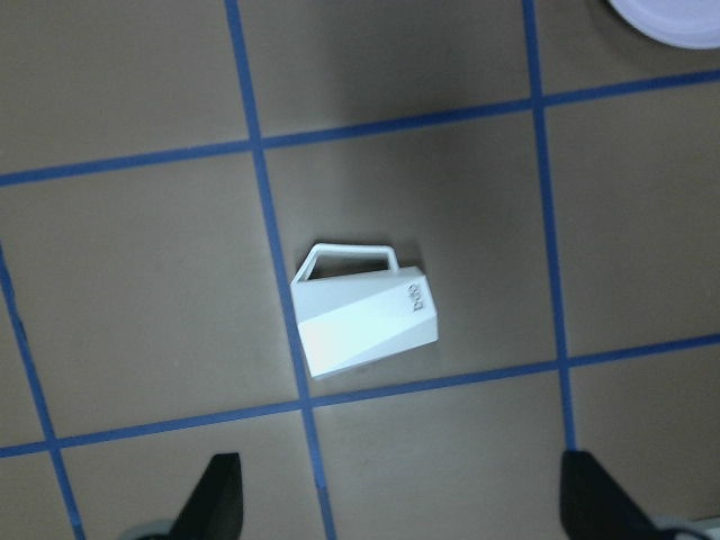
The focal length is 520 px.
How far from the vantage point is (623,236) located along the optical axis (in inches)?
18.40

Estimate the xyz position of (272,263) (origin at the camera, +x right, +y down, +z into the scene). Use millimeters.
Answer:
(-81, -5, 457)

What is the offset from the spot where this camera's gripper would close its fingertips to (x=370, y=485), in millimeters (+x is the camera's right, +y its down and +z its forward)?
(-6, 149, 339)

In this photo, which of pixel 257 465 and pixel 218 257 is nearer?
pixel 218 257

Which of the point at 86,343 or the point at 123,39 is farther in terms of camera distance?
the point at 86,343

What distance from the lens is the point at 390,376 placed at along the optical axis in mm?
481

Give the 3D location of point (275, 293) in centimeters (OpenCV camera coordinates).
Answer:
(-8.0, 2.1, 46.2)

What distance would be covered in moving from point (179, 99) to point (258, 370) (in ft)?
0.798

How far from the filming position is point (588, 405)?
495 mm

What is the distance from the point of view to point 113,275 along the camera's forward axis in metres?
0.452

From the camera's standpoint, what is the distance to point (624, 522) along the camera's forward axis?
0.110 m

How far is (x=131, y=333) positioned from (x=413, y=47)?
1.138ft

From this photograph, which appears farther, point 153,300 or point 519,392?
point 519,392

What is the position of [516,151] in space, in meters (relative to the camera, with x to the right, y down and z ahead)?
(0.131, -0.102, 0.449)

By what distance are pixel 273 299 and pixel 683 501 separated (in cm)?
45.3

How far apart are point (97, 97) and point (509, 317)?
401mm

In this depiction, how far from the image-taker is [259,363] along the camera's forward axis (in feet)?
1.550

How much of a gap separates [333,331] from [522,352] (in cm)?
19.4

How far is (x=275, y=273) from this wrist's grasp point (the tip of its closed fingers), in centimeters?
31.6

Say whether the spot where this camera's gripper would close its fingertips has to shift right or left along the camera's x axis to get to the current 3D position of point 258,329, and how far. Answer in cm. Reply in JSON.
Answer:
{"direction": "left", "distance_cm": 10.7}

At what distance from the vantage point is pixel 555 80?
0.440 m

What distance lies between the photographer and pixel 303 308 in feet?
1.303

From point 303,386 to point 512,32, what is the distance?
1.170 feet

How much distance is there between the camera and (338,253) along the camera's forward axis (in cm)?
45.0

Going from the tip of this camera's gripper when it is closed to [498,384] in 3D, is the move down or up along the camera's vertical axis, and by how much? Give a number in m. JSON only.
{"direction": "down", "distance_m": 0.049}
